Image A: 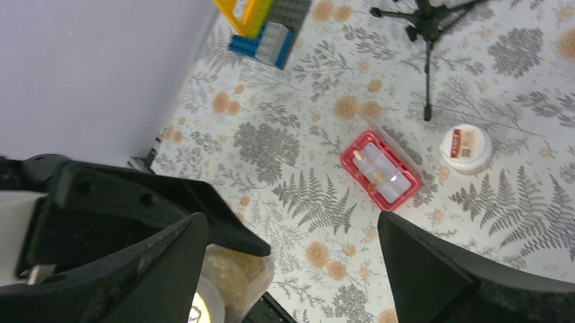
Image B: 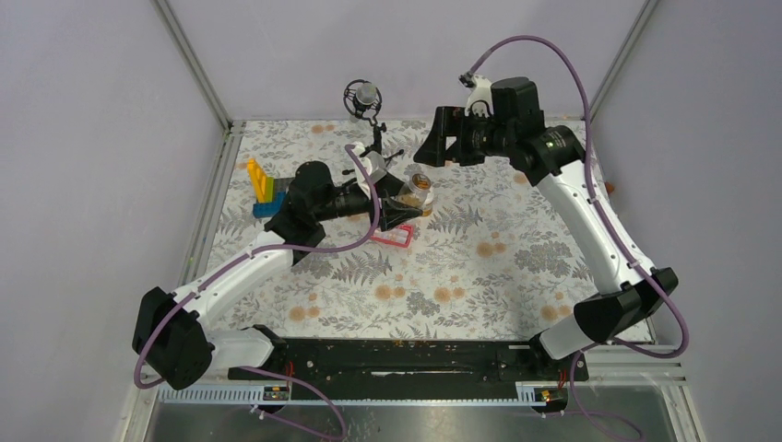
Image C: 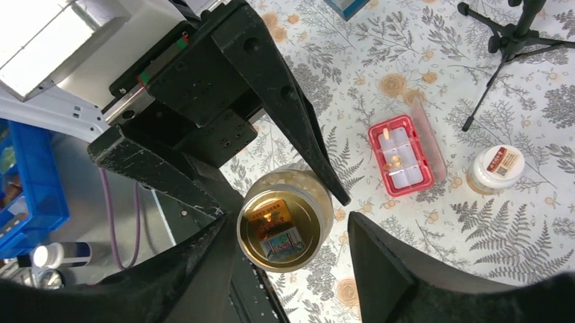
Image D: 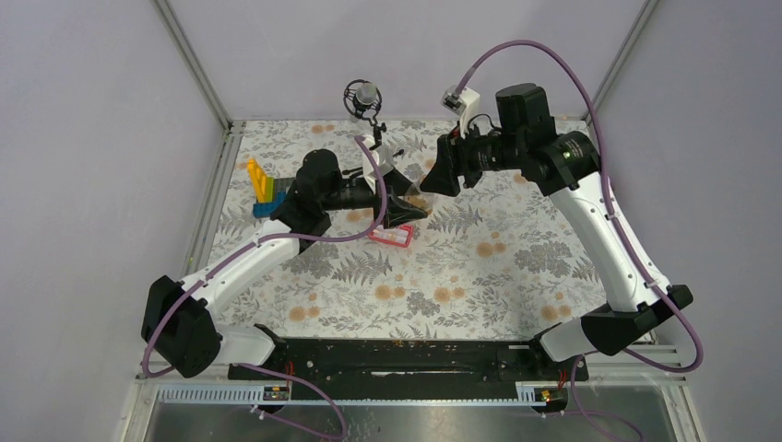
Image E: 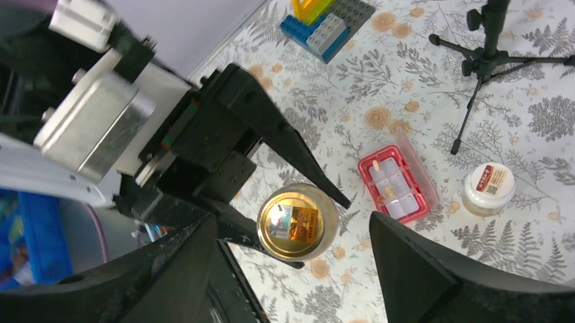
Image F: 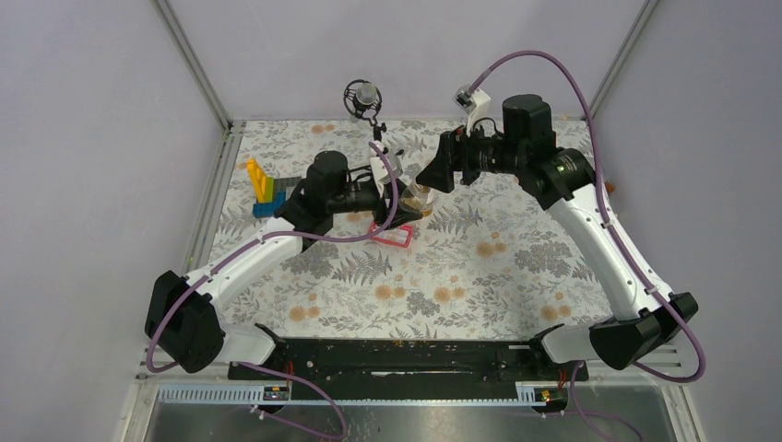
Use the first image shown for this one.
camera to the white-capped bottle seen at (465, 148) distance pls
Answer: approximately 0.32 m
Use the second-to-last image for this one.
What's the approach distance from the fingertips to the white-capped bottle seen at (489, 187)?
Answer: approximately 0.12 m
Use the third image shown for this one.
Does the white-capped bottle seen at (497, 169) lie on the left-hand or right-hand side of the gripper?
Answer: right
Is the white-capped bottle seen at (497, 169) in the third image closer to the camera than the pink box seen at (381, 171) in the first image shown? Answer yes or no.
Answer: yes
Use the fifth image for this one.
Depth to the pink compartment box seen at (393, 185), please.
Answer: approximately 0.47 m
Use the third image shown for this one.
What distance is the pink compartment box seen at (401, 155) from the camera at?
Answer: approximately 0.48 m
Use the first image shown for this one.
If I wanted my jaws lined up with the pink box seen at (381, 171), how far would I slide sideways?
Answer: right by 0.13 m
